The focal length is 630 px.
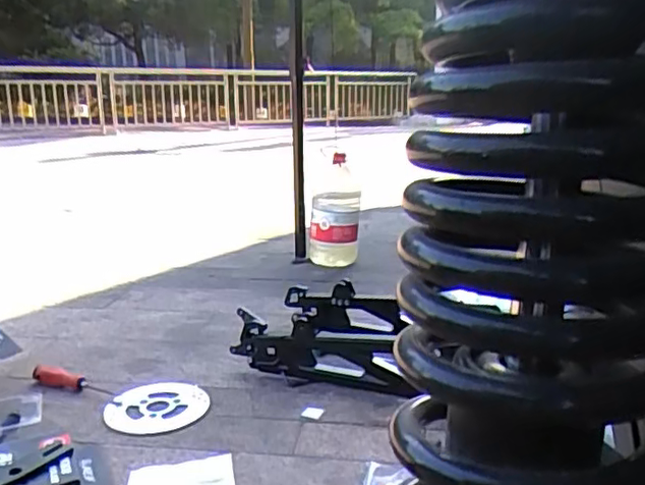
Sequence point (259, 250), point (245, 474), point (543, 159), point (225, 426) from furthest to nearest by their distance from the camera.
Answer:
point (259, 250), point (225, 426), point (245, 474), point (543, 159)

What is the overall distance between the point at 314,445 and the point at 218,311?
0.62 m

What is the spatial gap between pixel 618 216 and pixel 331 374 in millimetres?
1077

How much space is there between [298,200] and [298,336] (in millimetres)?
1041

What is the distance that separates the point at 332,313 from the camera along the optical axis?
1365 millimetres

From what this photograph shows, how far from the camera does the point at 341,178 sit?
1955mm

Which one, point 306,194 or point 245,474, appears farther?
point 306,194

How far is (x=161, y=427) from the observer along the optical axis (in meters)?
1.02

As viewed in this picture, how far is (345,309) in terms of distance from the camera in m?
1.35

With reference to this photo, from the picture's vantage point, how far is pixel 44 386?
43.66 inches

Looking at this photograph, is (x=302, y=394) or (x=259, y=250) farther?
(x=259, y=250)

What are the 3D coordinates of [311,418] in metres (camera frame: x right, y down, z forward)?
(-0.018, 0.289, 1.033)

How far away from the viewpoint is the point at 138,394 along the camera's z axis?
109.4cm

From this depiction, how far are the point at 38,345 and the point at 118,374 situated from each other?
0.27 m

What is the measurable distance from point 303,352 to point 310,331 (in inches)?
1.74

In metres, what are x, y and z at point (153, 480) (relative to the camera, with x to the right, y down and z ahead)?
(-0.232, 0.325, 0.860)

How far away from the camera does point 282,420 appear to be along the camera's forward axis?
1.03m

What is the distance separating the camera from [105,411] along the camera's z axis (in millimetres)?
1043

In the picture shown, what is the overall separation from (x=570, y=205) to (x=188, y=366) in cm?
119.6

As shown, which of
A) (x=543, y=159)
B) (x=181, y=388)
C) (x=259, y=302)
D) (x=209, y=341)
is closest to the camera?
(x=543, y=159)

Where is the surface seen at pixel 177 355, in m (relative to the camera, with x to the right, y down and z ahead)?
(-0.294, 0.228, 1.275)

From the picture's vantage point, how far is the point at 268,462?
3.016 ft
